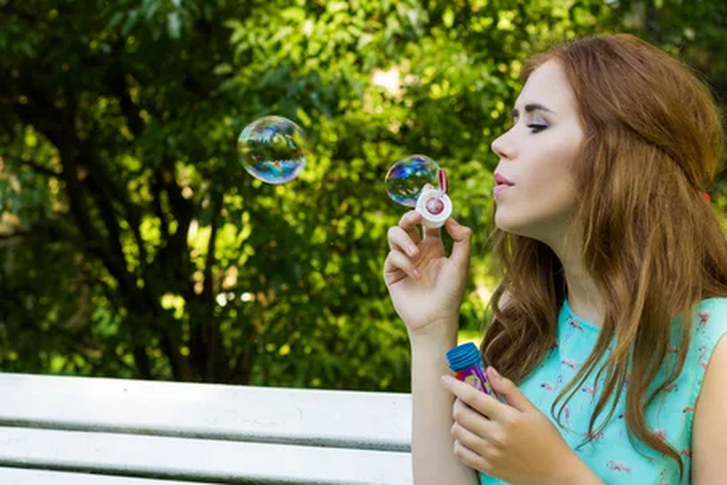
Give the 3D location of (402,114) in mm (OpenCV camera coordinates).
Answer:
(147, -487, 4674)

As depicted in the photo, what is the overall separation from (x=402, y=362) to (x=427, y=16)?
1348 mm

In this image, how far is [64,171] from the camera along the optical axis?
228 inches

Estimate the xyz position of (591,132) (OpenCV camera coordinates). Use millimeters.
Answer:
(317, -153, 1702)

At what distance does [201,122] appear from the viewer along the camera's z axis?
4.91 metres

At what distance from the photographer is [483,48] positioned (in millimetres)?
4665

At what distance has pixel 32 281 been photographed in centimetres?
580

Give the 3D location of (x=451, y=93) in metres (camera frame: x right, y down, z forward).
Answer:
(0.33, -0.55, 4.56)

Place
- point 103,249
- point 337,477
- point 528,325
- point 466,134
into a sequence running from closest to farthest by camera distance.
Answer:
point 528,325
point 337,477
point 466,134
point 103,249

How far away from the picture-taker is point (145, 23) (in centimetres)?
476

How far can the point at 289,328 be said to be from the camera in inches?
191

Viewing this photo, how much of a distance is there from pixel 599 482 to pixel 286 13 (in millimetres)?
3207

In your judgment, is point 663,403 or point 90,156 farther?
point 90,156

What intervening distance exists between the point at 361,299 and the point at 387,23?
1.11m

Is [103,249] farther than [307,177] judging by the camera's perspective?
Yes

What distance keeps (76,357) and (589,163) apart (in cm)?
454

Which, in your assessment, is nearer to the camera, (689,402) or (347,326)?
(689,402)

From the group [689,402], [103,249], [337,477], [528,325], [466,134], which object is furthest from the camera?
[103,249]

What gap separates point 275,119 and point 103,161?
320cm

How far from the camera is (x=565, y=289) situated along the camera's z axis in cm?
201

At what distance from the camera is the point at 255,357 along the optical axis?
17.2 feet

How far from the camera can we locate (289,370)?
4930 millimetres

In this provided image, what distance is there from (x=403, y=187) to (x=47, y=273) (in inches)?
149
